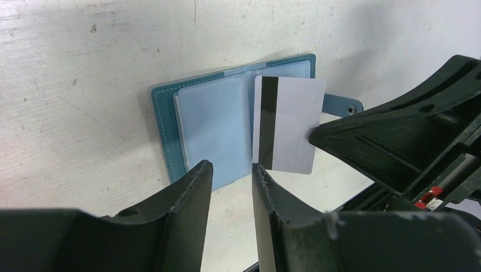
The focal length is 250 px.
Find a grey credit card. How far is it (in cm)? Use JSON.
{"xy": [287, 96], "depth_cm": 19.6}
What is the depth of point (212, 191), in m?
0.23
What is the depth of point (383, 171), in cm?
18.7
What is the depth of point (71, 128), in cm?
15.4
